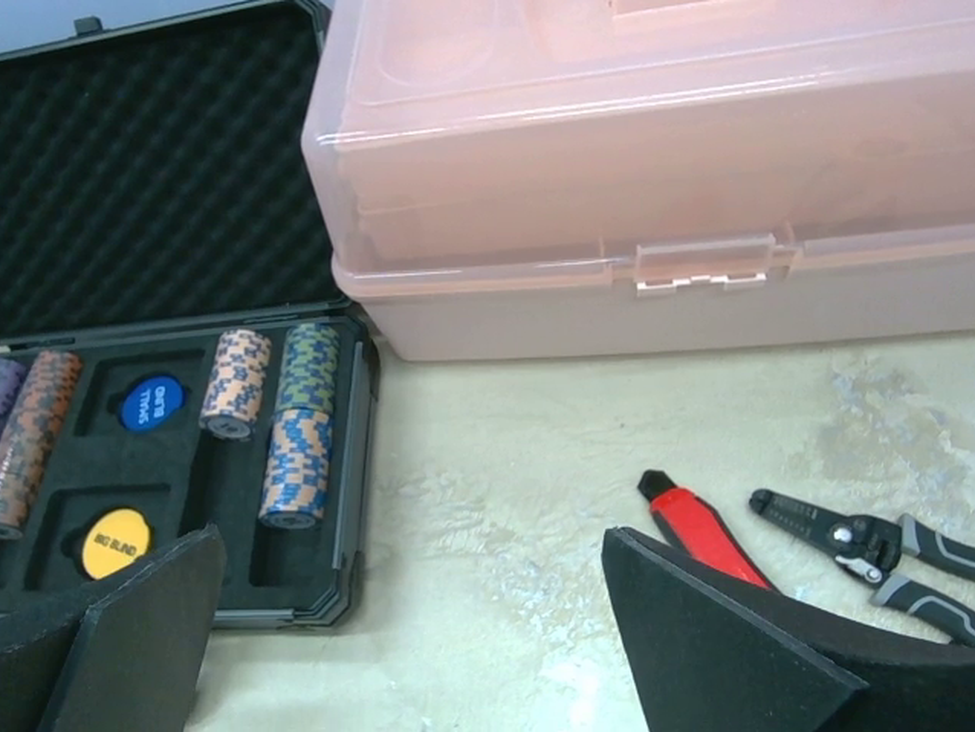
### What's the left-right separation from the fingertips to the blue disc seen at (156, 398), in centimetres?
19.5 cm left

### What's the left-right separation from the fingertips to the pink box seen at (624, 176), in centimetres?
10.8 cm right

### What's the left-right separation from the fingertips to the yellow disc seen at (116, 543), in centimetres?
20.0 cm left

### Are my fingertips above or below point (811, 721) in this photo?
above

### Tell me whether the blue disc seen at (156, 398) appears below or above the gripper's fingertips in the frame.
above

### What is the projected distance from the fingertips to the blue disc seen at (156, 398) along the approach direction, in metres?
0.276 m

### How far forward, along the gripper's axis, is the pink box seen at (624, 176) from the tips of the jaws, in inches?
9.1 in

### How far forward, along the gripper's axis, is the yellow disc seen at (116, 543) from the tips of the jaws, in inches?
6.7 in

